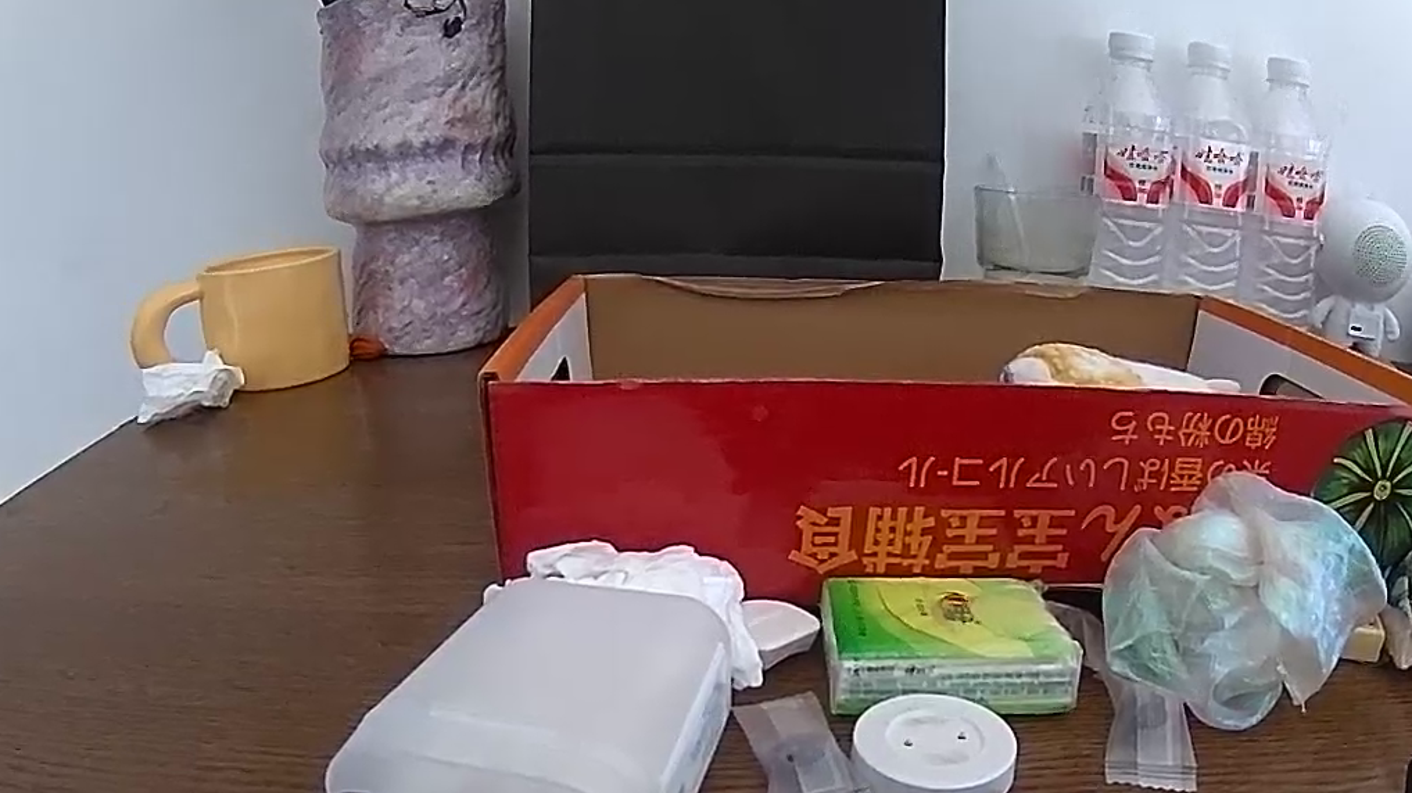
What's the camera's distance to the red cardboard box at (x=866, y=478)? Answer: roughly 11.6 in
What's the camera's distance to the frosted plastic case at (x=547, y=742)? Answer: roughly 7.5 in
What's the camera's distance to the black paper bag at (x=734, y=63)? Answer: roughly 22.7 in
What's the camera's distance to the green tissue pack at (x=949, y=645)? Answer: roughly 10.5 in
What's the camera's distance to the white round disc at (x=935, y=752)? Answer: roughly 9.5 in
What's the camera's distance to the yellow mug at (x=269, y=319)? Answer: roughly 22.8 in
